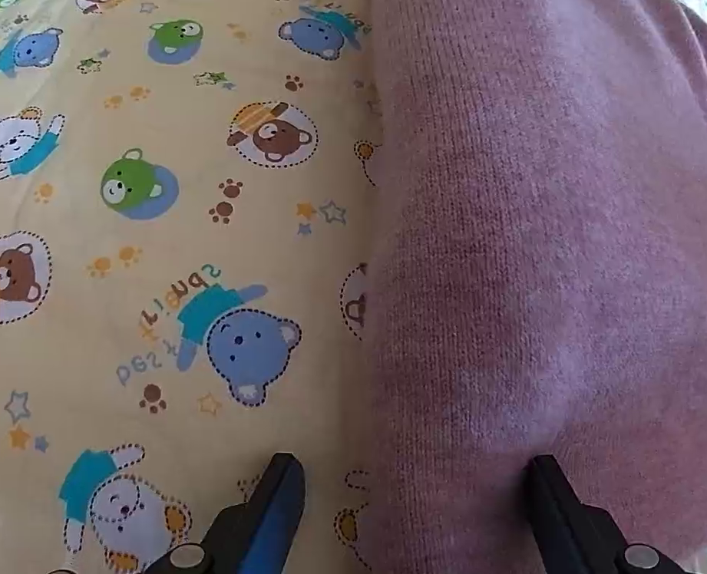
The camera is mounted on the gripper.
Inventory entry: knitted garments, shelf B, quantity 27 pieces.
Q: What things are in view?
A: A pinkish-purple knitted item, a yellow cloth with a bear print and the dark fingers of a gripper are in view.
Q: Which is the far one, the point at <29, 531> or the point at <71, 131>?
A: point at <71, 131>
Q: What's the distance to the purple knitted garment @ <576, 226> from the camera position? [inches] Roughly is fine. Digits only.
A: 4
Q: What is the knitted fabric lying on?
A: It is lying on a pale yellow sheet printed with cartoon bears.
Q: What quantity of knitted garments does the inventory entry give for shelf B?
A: The entry gives 27 pieces.
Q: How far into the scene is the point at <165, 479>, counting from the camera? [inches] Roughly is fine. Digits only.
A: 4
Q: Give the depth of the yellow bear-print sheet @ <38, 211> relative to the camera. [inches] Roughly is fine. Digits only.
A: 5
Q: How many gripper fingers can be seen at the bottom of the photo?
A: Two gripper fingers can be seen.
